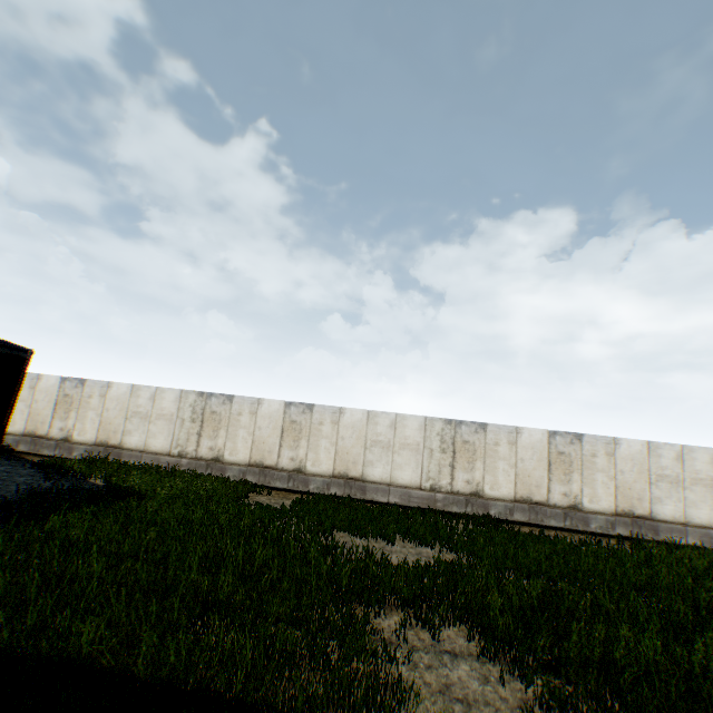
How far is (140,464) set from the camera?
15.8m

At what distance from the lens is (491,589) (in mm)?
6895

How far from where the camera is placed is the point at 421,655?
17.7ft

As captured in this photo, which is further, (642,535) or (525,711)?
(642,535)

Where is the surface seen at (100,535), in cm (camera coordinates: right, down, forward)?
(-551, 386, 769)

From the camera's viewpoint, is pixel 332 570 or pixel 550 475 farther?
pixel 550 475

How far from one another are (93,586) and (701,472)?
19.1 metres

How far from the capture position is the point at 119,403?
16469mm

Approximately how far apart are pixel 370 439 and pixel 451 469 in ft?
11.5

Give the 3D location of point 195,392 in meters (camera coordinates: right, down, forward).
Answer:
(-7.31, 1.64, 16.19)

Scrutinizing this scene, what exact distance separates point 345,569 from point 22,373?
27.8 feet

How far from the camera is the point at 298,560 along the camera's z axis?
752 cm

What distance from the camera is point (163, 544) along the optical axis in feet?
24.7

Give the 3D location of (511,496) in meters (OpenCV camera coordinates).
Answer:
(6.15, 5.53, 14.11)

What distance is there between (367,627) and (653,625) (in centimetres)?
531

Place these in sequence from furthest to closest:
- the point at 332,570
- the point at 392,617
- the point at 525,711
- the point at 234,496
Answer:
the point at 234,496, the point at 332,570, the point at 392,617, the point at 525,711

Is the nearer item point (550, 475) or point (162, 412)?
point (550, 475)

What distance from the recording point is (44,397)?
16906 mm

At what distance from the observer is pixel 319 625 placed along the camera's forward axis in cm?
569

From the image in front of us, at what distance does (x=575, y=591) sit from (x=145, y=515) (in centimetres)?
1002

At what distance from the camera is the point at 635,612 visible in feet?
22.0

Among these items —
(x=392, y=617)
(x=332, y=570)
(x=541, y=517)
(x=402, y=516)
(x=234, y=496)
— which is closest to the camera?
(x=392, y=617)

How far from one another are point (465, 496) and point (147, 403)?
14.5 m
